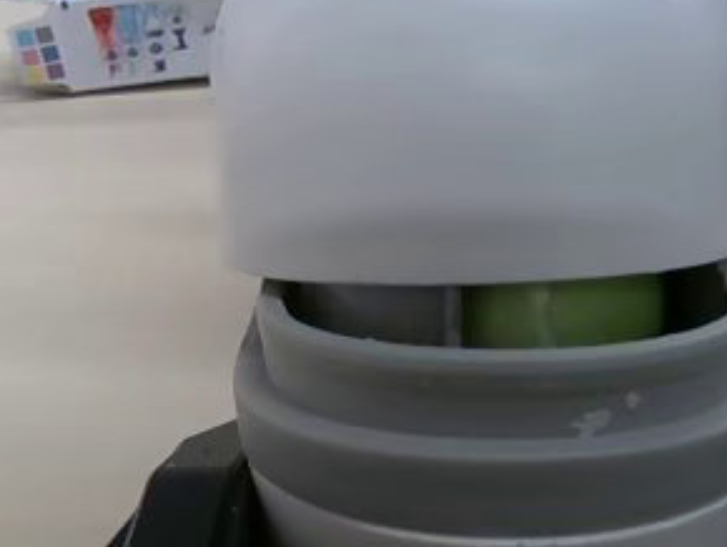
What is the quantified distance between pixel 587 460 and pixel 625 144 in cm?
2.1

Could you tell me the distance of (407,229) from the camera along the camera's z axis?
0.214 ft

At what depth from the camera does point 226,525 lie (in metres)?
0.071

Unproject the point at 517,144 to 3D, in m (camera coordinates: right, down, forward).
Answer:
(0.010, -0.008, 0.064)

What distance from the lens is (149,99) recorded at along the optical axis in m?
0.379

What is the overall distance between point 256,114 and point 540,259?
0.022 meters

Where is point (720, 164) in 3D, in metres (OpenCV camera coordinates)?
(0.025, -0.008, 0.069)

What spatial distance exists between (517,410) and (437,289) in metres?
0.010

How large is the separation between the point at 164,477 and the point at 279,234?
0.022 m

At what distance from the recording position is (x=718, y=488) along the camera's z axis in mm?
66

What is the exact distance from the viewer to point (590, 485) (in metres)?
0.061

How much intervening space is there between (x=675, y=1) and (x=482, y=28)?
0.046ft

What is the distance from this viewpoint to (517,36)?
2.58 inches

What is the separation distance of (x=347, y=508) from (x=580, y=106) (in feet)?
0.101

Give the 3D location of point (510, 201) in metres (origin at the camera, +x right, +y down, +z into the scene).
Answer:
(0.009, -0.004, 0.064)

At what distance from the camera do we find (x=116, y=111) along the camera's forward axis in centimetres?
36.9

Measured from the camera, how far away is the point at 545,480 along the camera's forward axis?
2.39 inches

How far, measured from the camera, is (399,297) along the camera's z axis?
6.8 cm
